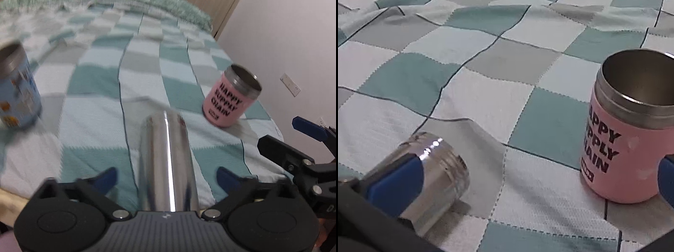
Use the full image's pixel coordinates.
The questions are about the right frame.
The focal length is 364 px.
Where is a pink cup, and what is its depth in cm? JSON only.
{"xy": [633, 134], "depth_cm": 24.2}
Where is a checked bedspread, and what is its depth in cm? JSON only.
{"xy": [522, 32], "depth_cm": 54.9}
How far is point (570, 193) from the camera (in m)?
0.29
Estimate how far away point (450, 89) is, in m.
0.40
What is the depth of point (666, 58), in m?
0.28
